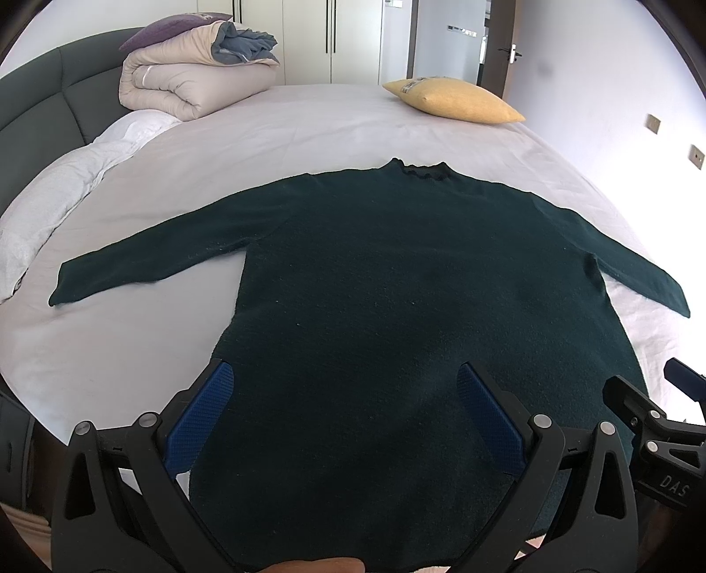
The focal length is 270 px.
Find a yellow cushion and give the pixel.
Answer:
(454,102)

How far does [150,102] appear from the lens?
34.57 inches

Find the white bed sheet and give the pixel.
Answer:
(264,132)

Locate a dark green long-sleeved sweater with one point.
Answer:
(397, 282)

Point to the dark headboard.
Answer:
(35, 123)

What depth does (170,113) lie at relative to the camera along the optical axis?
895 mm

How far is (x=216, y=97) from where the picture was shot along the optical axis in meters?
0.87
